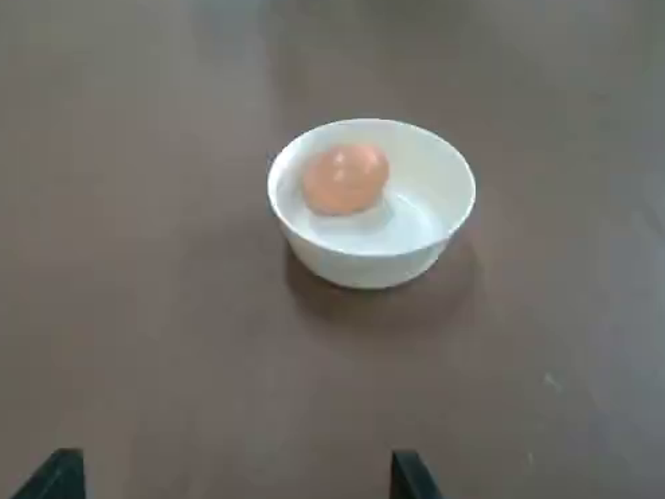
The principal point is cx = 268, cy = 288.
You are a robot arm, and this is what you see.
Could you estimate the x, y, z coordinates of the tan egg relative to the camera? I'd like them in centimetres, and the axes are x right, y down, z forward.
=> (4.9, -7.0, 33.4)
